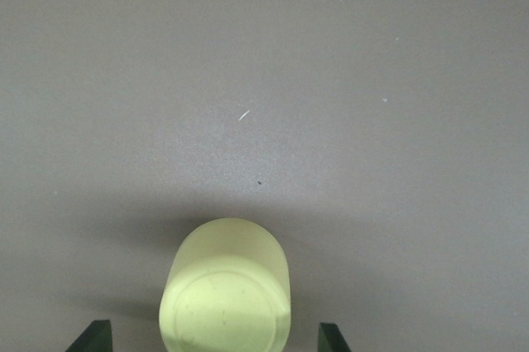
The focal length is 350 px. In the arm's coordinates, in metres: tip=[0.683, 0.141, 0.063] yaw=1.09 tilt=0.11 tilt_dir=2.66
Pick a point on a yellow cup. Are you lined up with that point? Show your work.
Yellow cup: at (226, 306)
Going straight down, the gripper lands at: (218, 331)
Gap right in the image ≈ 0.004 m
Gap up in the image ≈ 0.017 m
Image right, in the arm's axes = (cos(yaw), sin(yaw)) = (cos(1.09), sin(1.09)) = (0.462, 0.887)
Image up, in the arm's axes = (-sin(yaw), cos(yaw)) = (-0.887, 0.462)
Move = gap right × image right + gap up × image up = 0.004 × (0.462, 0.887) + 0.017 × (-0.887, 0.462) = (-0.013, 0.011) m
Goal = tip + move = (0.683, 0.141) + (-0.013, 0.011) = (0.670, 0.152) m
Distance to move = √((-0.013)² + 0.011²) = 0.017 m
Lined up (within 0.02 m)? 0.017 < 0.02, so yes
